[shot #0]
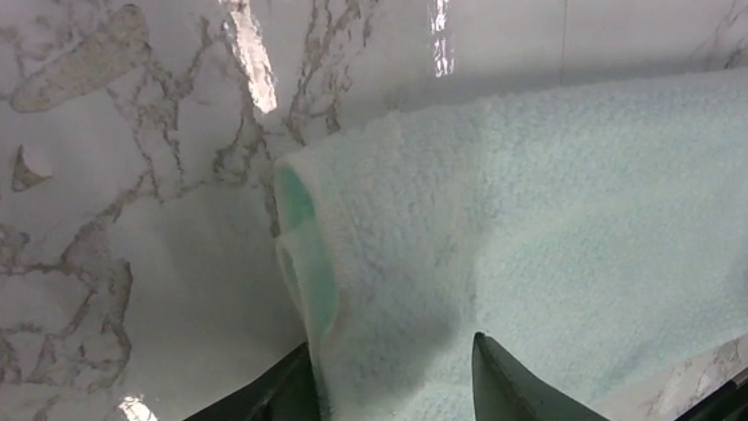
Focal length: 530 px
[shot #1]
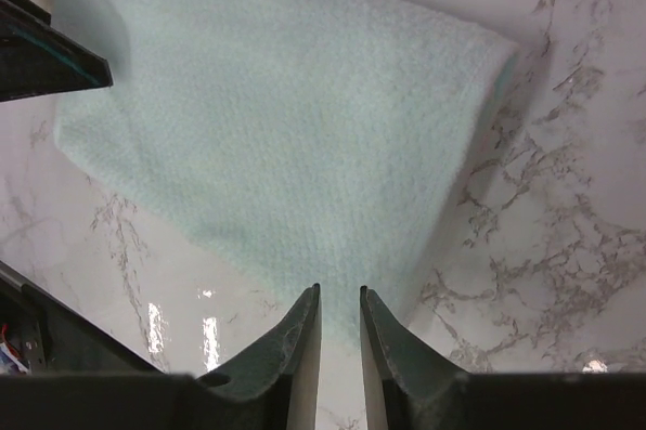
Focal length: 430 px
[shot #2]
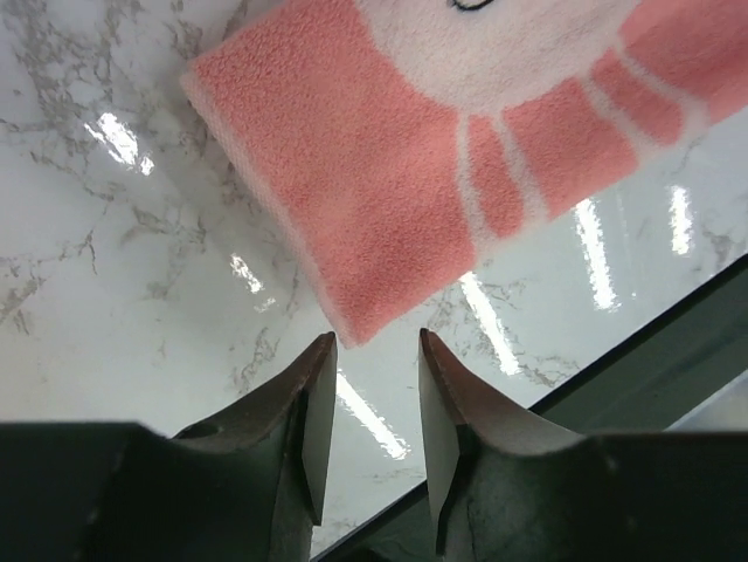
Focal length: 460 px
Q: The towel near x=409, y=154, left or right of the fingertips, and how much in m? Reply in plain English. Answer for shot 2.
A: Estimate: 0.012m right.
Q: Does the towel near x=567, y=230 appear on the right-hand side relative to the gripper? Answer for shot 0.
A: yes
